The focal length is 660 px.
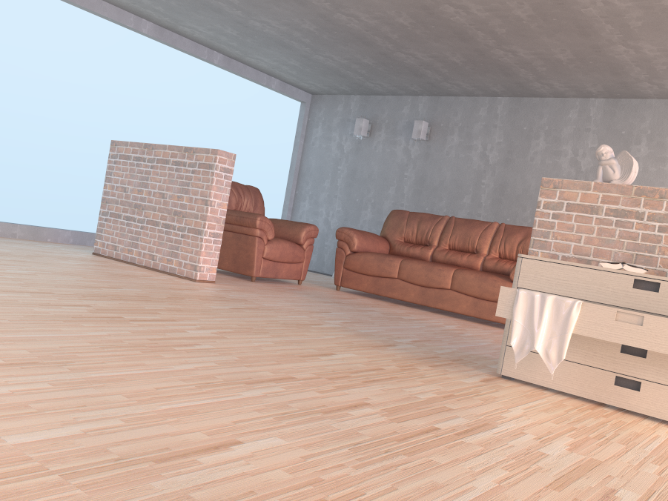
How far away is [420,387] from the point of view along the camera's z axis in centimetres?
266

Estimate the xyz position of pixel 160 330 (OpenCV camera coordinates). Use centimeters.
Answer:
(-76, 35, 288)

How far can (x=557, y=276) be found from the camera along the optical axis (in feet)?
10.1

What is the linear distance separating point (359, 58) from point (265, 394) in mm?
5614

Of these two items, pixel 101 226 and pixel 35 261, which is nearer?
pixel 35 261

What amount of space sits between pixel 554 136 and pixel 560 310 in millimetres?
4929

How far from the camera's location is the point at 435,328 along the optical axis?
4.84 meters

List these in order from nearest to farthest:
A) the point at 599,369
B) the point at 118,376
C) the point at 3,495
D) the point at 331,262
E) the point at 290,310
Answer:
the point at 3,495
the point at 118,376
the point at 599,369
the point at 290,310
the point at 331,262

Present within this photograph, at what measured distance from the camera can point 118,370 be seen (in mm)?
2086

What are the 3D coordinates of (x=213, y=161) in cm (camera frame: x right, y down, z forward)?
(-95, -70, 516)

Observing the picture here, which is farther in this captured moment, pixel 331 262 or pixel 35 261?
pixel 331 262

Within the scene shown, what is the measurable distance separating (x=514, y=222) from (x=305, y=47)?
3.03 meters

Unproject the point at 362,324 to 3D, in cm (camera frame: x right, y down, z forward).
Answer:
(19, 49, 436)

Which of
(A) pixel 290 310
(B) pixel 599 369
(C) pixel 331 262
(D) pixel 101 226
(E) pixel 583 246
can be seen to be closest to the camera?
(B) pixel 599 369

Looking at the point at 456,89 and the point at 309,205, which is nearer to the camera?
the point at 456,89

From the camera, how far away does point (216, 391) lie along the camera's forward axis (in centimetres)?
205

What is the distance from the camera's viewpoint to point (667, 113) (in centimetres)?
666

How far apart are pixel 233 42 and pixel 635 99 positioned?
4.31 meters

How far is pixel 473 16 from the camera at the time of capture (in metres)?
5.32

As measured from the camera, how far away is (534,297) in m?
2.91

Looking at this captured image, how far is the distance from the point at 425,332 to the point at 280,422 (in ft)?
9.15

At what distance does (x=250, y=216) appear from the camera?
19.6 feet

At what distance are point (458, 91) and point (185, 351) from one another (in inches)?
238
